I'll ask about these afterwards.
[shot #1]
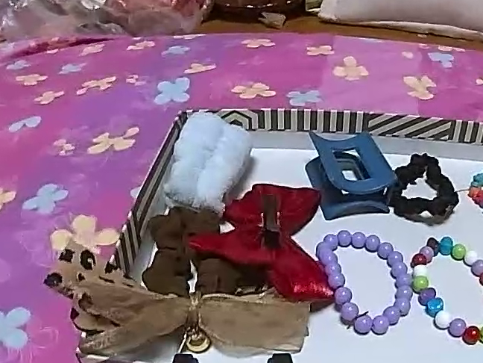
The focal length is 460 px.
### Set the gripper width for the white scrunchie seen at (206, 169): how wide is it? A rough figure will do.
50 millimeters

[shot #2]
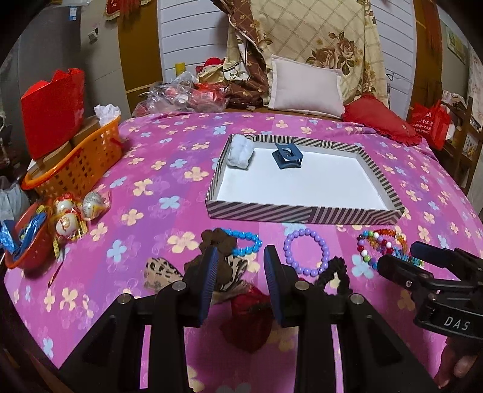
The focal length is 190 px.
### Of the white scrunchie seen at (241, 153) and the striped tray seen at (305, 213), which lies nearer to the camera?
the striped tray

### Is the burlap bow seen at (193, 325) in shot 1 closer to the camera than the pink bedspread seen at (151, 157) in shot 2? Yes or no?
yes

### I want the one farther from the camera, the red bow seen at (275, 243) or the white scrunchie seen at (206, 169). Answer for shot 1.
the white scrunchie

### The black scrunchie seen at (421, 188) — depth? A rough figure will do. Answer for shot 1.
318 millimeters

